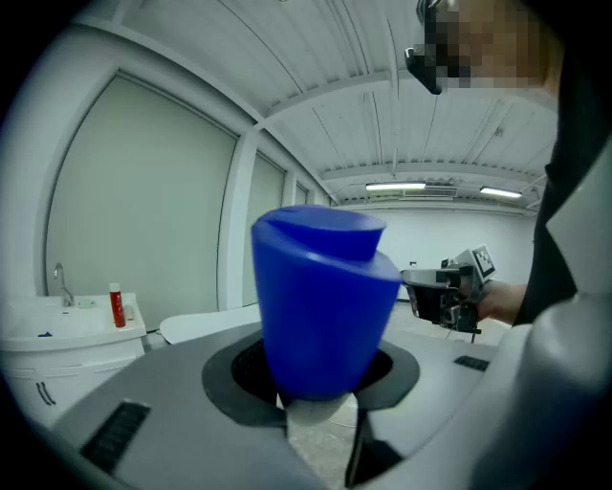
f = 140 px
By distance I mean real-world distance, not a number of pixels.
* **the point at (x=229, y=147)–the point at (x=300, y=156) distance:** 1.12 m
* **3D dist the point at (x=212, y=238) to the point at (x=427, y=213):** 4.60 m
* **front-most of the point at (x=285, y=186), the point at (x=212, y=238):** The point at (x=212, y=238)
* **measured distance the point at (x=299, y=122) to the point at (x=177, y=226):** 1.94 m
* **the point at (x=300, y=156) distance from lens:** 2.11 m
